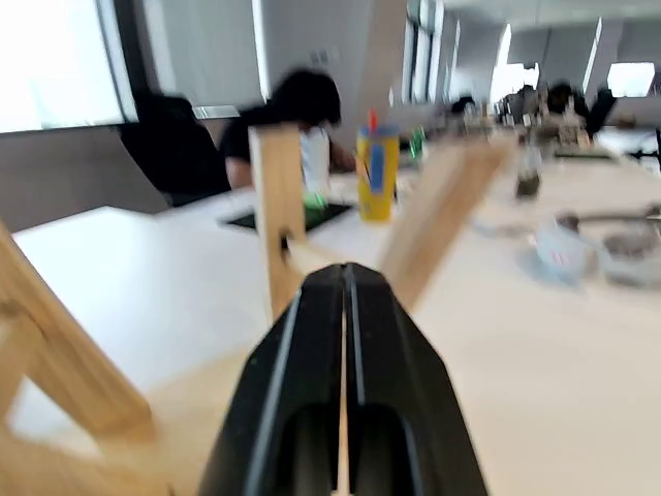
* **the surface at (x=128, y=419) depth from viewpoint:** 24.3 cm
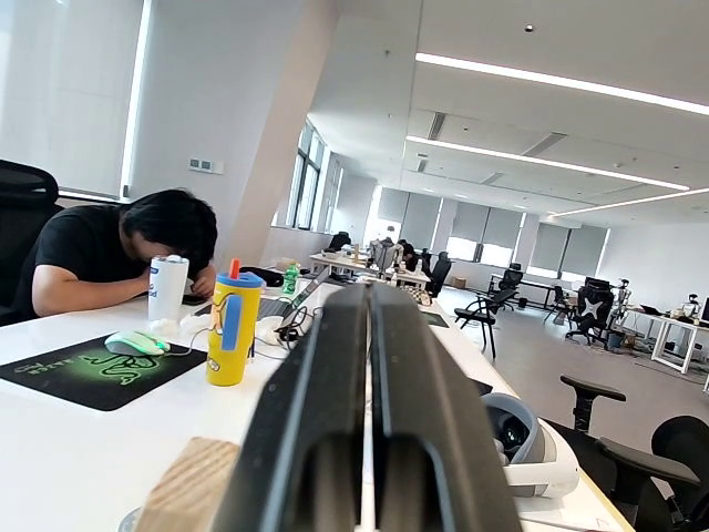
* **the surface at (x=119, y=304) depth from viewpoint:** 98.9 cm
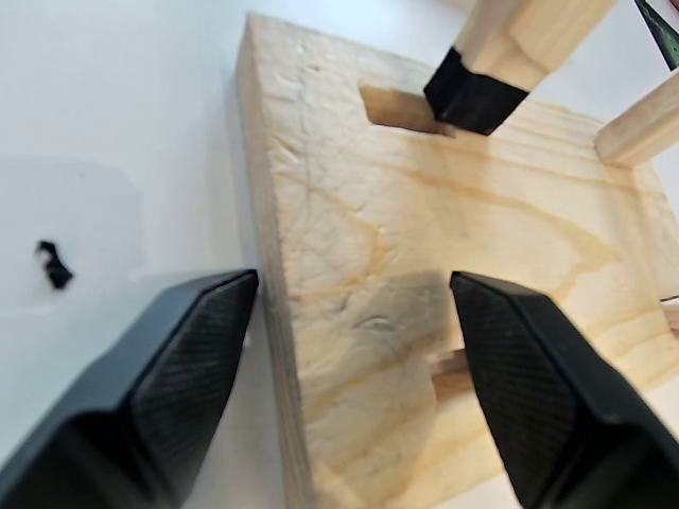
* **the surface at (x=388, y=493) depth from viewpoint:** 7.7 cm
